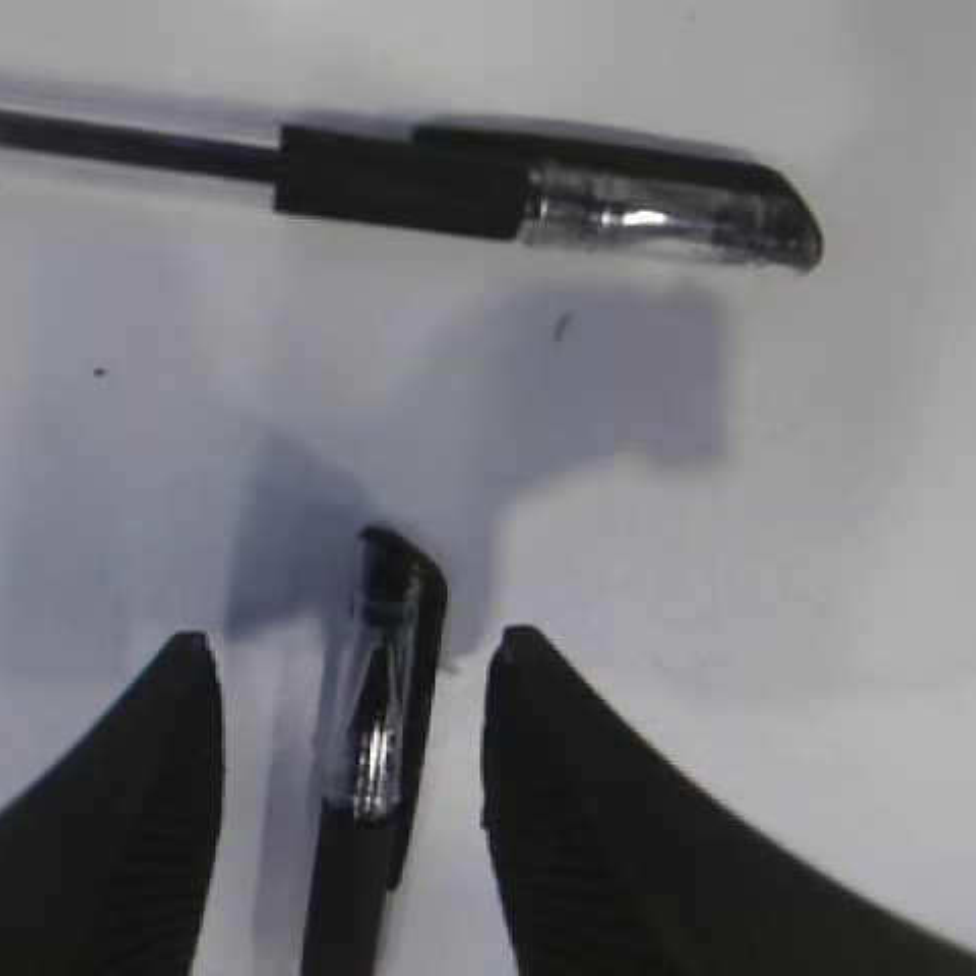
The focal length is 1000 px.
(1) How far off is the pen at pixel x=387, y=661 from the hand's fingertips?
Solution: 0.010 m.
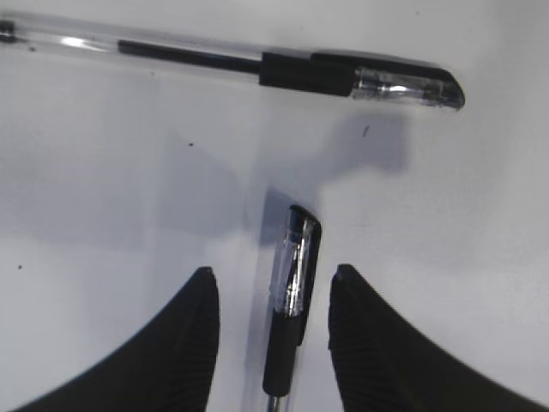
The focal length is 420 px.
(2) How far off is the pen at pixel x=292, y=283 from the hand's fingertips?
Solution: 0.026 m.
